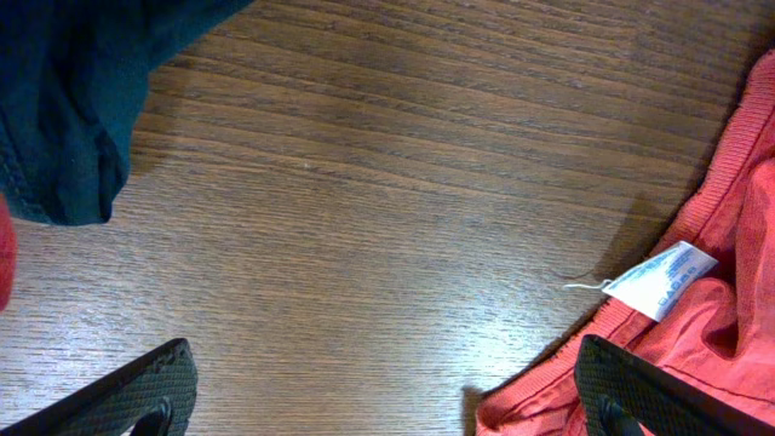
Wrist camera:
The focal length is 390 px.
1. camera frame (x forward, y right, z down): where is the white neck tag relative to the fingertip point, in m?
0.061, 0.105, -0.007
